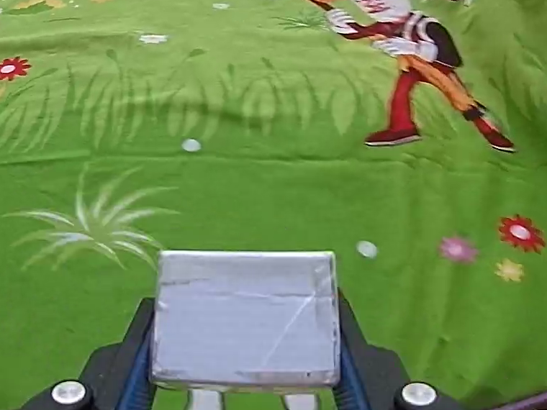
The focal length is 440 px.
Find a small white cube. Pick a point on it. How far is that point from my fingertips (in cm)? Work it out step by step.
Where the fingertips would meet: at (249, 315), depth ≈ 12.9 cm
Small white cube: at (237, 319), depth ≈ 9.9 cm
Forward = object depth - fingertip depth = 9.9 - 12.9 = -3.0 cm
Right of the fingertips ≈ -0.3 cm
Down from the fingertips ≈ -0.8 cm
Total distance = √(forward² + right² + down²) = √((-3.0)² + (-0.3)² + (-0.8)²) = 3.1 cm
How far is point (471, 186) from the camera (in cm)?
26.0
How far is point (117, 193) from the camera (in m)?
0.256
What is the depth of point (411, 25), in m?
0.360
